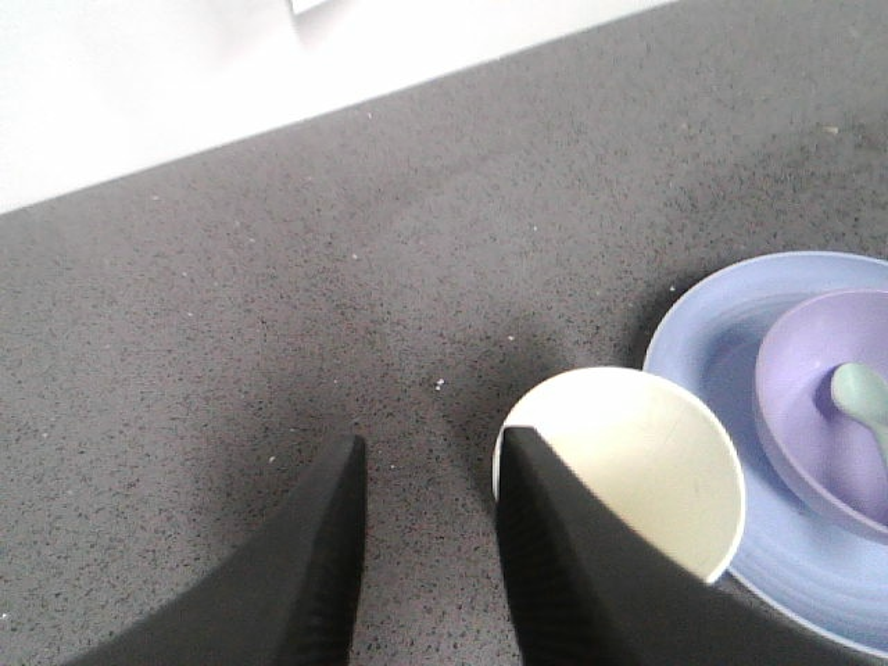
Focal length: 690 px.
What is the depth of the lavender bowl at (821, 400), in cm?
37.0
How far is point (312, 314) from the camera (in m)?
0.46
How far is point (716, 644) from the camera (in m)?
0.06
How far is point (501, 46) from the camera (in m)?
0.58
